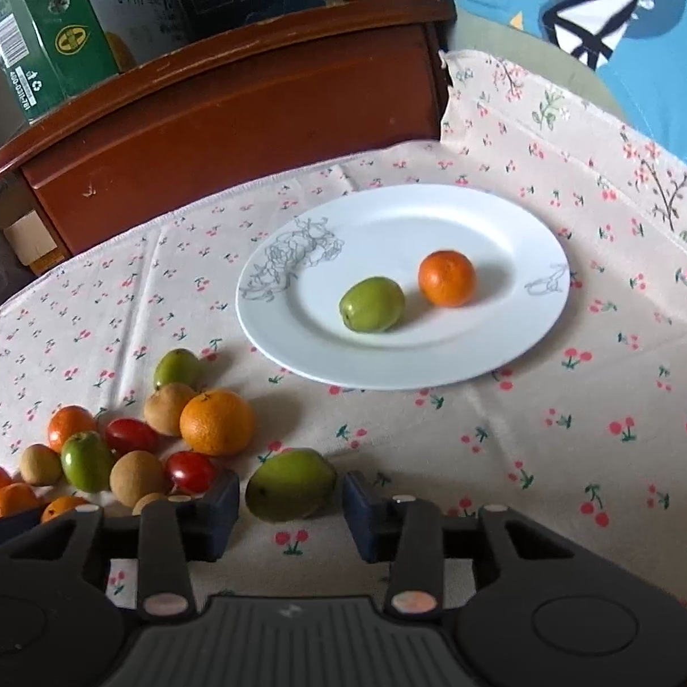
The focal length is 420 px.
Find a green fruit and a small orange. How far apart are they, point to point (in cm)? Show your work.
Green fruit: at (296, 482), depth ~ 13.7 cm
Small orange: at (447, 280), depth ~ 19.9 cm
Offset in the image plane ~ 11.5 cm
Depth offset = 19.9 - 13.7 = 6.2 cm
Total distance = sqrt(offset in the image plane**2 + depth offset**2) = sqrt(11.5**2 + 6.2**2) = 13.1 cm
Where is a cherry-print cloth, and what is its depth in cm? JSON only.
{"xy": [614, 433], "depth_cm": 14.1}
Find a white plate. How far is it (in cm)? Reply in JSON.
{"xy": [296, 277], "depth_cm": 26.9}
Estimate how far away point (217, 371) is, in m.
0.240
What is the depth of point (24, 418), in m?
0.273
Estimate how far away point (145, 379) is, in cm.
25.4
